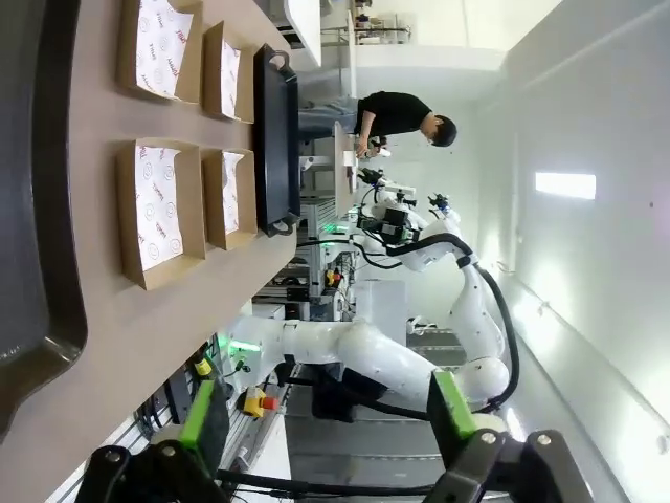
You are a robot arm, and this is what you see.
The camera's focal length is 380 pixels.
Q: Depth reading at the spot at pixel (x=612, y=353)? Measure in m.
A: Approx. 2.0 m.
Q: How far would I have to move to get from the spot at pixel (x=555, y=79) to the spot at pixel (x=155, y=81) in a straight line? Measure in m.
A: Approx. 3.7 m.
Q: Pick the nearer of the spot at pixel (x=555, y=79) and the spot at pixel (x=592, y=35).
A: The spot at pixel (x=592, y=35).
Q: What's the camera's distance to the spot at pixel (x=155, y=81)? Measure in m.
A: Approx. 0.4 m.
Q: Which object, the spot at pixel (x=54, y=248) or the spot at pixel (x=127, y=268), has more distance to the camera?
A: The spot at pixel (x=127, y=268).
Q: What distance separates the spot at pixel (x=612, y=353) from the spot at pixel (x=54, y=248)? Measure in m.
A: Approx. 2.9 m.
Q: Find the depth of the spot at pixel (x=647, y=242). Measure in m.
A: Approx. 1.8 m.
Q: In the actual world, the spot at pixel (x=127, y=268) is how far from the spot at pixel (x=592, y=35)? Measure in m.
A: Approx. 3.5 m.
